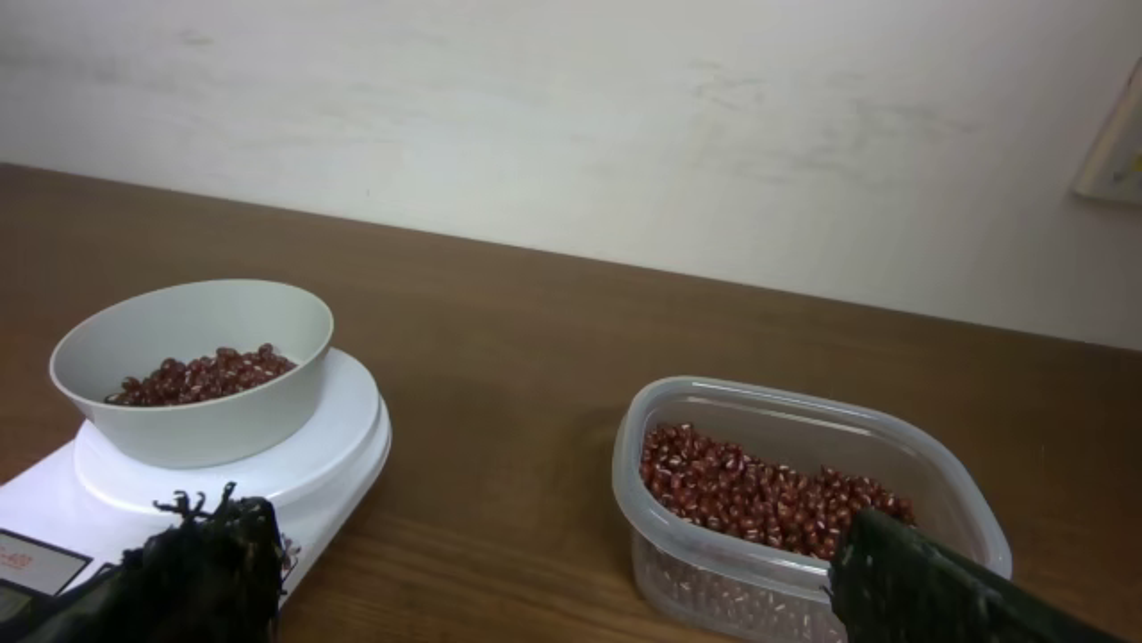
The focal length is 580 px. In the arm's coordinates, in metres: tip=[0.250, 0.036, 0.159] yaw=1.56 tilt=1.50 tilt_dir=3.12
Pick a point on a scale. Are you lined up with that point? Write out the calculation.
Scale: pixel (81, 515)
Going straight down, the gripper lands: below the image
Offset right in the image: about -0.209 m
Offset up in the image: about 0.119 m
Image right, in the arm's axes = (cos(yaw), sin(yaw)) = (cos(1.56), sin(1.56)) = (0.011, 1.000)
Image up, in the arm's axes = (-sin(yaw), cos(yaw)) = (-1.000, 0.011)
Move = offset right * image right + offset up * image up = -0.209 * (0.011, 1.000) + 0.119 * (-1.000, 0.011) = (-0.121, -0.208) m
Target = tip + move = (0.250, 0.036) + (-0.121, -0.208) = (0.129, -0.172) m
Length of the move = sqrt((-0.121)^2 + (-0.208)^2) = 0.241 m
Lined up (within 0.02 m)? 0.241 >= 0.02, so no
